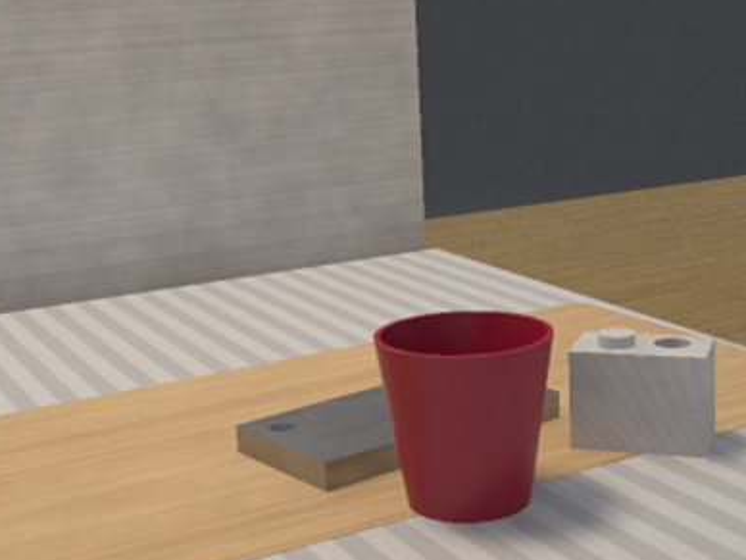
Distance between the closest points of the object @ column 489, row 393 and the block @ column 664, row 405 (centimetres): 5.0
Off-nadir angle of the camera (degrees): 77
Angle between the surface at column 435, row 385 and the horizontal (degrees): 81
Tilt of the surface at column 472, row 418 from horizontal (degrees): 81
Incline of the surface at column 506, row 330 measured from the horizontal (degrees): 81
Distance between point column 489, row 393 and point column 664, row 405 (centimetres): 14.0
